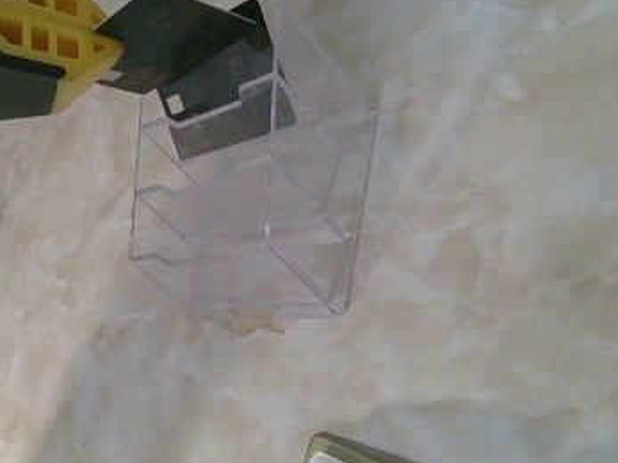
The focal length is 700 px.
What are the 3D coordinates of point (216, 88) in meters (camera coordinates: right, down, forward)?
(-0.042, -0.064, 0.315)

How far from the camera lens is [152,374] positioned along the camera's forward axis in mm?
372

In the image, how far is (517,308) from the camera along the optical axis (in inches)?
9.29

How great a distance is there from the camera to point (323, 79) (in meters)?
0.309

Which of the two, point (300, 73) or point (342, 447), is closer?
point (342, 447)

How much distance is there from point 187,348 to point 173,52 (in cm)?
14.8

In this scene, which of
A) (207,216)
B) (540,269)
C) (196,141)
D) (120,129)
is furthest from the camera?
(120,129)

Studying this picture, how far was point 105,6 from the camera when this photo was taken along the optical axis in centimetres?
61.0

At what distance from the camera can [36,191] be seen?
58.9 cm

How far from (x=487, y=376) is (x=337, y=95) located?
0.142m

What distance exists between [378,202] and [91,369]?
22.7cm

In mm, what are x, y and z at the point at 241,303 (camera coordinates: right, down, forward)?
(-33, 35, 336)

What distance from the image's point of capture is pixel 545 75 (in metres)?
0.259

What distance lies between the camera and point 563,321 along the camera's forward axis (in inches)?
8.80

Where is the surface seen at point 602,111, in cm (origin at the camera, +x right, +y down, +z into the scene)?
(9.5, -3.9, 23.9)

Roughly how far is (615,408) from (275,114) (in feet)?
0.535

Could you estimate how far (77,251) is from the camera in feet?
1.606

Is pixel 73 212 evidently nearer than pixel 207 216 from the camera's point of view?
No

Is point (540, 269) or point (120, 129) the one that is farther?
point (120, 129)

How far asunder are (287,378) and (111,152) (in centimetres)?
27.1

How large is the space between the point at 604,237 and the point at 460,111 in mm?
82

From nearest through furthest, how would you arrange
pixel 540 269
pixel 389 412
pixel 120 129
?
pixel 540 269
pixel 389 412
pixel 120 129

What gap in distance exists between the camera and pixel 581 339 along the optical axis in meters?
0.218
